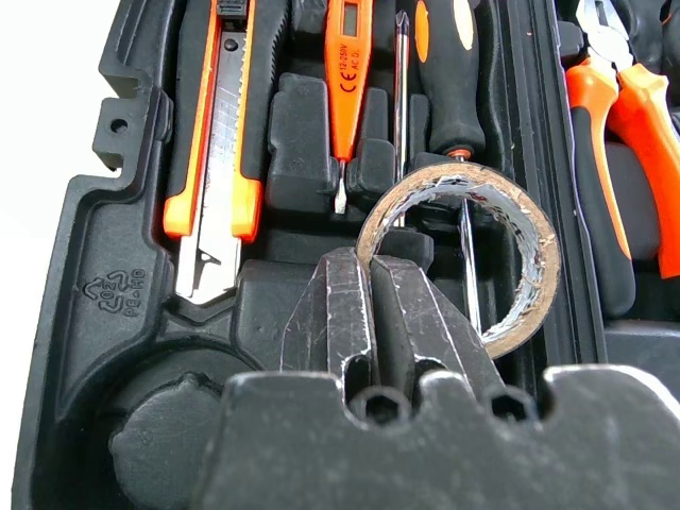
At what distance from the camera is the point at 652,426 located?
4.3 centimetres

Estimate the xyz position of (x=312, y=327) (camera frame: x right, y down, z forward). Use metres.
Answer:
(-0.003, 0.013, 0.068)

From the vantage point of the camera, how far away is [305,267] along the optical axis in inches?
5.15

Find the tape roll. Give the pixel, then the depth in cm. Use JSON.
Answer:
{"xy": [465, 256], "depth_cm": 14.2}

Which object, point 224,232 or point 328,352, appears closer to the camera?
point 328,352

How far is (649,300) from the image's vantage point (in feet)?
0.481

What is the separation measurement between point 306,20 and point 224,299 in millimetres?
112

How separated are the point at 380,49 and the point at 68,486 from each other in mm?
175

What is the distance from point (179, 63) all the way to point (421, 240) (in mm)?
105

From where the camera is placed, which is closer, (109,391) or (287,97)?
(109,391)

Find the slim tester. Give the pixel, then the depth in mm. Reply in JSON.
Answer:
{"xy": [349, 65], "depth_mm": 157}

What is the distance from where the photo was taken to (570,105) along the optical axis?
164mm

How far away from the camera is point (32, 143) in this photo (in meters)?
0.142

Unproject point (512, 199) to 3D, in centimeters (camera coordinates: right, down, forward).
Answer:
(4.1, -1.2, 9.5)

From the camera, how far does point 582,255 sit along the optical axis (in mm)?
139

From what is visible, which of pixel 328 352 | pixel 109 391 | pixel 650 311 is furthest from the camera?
pixel 650 311

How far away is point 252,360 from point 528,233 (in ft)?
0.266

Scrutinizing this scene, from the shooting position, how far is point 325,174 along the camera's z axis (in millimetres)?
142

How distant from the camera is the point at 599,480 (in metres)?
0.039
